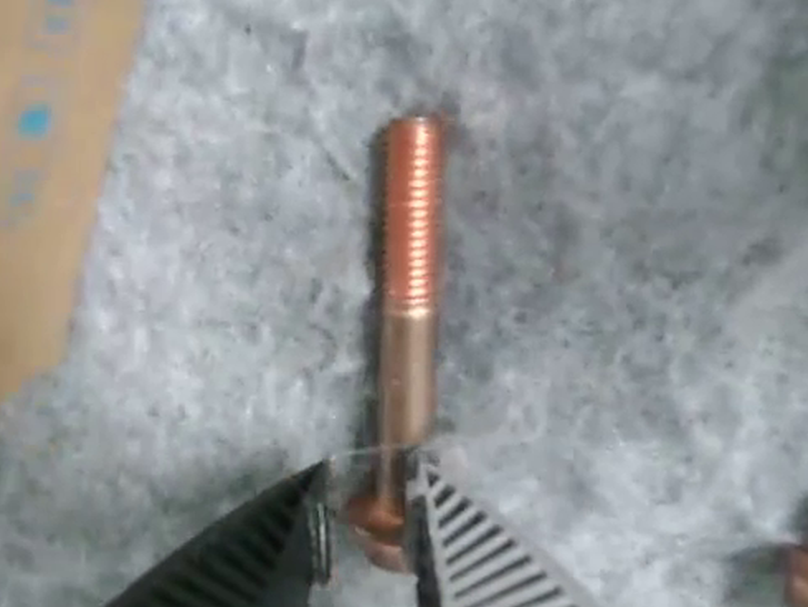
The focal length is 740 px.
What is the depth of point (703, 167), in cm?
11.0
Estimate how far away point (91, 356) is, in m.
0.135
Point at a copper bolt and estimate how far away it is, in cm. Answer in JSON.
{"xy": [412, 141], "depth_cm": 10.9}
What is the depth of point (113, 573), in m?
0.153
